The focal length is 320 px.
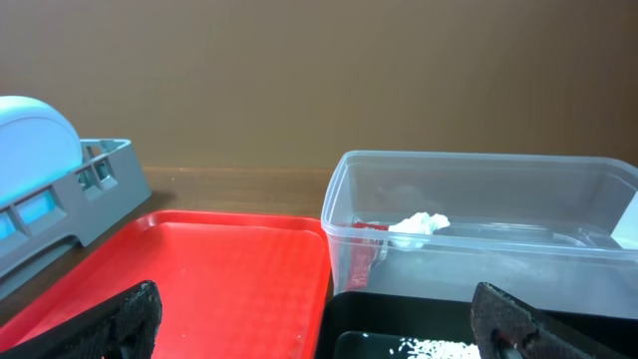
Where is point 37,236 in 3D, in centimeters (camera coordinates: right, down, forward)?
(-33.0, 6.9, 38.0)

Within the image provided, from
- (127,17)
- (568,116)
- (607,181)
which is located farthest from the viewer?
(127,17)

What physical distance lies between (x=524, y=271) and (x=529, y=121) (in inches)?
15.63

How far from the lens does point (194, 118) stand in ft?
2.102

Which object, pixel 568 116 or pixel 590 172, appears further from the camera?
pixel 568 116

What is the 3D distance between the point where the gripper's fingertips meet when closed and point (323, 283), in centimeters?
26.9

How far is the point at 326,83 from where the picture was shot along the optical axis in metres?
0.572

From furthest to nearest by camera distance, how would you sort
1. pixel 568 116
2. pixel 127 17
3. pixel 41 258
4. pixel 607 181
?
pixel 127 17, pixel 568 116, pixel 41 258, pixel 607 181

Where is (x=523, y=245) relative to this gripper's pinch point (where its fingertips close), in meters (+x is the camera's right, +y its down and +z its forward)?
(0.155, 0.015, 0.144)

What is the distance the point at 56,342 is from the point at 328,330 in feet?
0.797

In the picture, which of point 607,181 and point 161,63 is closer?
point 607,181

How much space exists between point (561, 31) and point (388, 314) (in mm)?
499

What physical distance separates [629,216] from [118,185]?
65.5 centimetres

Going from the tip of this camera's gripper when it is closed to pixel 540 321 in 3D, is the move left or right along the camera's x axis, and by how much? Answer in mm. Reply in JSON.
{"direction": "right", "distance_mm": 48}

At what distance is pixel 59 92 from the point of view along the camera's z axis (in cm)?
66.4

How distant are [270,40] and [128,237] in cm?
38.5

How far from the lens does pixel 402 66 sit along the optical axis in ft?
1.774

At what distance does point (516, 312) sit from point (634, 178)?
0.387 metres

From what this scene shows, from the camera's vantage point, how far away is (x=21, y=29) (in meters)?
0.616

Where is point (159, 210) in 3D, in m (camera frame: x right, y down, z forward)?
(-0.254, 0.052, 0.525)

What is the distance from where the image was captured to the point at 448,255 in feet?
0.836

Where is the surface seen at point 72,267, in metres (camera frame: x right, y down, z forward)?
(-0.309, 0.113, 0.406)

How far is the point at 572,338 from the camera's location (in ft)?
0.203

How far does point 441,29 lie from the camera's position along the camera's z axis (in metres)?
0.508

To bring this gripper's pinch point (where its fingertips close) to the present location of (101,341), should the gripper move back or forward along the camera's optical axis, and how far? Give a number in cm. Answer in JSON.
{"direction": "back", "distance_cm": 2.5}

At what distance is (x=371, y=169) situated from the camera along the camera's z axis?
1.380 feet
